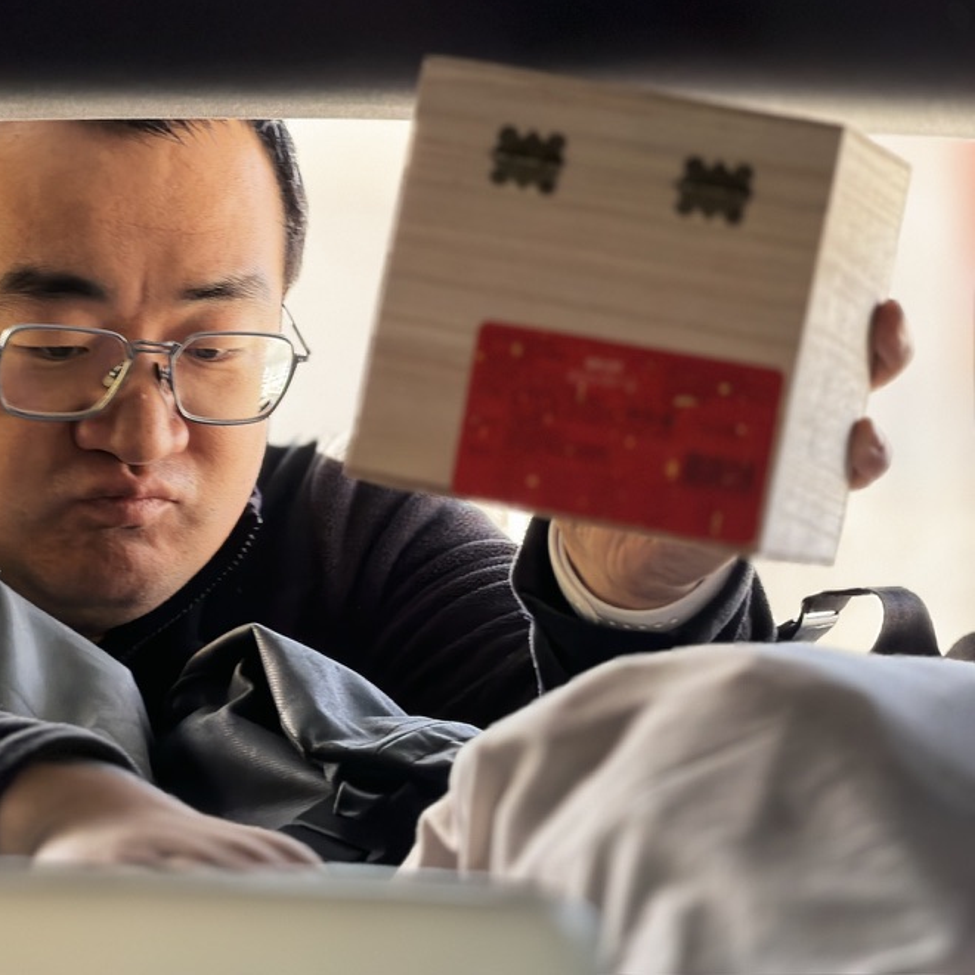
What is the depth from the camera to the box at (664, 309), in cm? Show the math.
Opposite edges: (379, 291), (870, 387)
True size parallel to the image plane ~ 18.6 cm
Apparent size = sqrt((870 - 379)**2 + (387 - 291)**2) = 500 px
Focal length ~ 4380 px
Depth = focal length * true size / apparent size = 4380 * 18.6 / 500 = 162.9 cm
